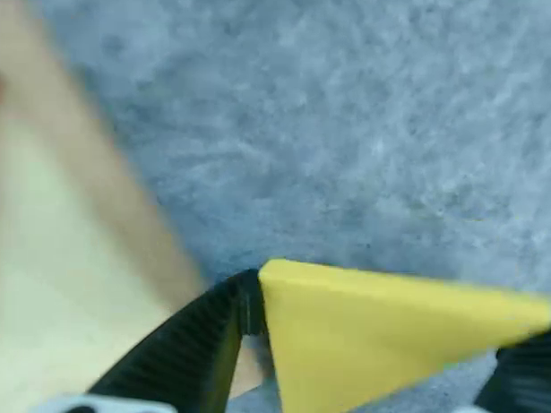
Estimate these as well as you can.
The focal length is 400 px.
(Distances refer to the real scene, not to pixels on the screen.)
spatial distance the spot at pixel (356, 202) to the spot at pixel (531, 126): 4.7 cm
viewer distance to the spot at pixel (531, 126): 9.9 cm
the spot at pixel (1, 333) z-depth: 11.2 cm
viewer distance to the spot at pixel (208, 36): 8.2 cm
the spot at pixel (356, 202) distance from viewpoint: 10.5 cm
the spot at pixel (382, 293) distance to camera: 10.0 cm
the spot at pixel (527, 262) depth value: 12.3 cm
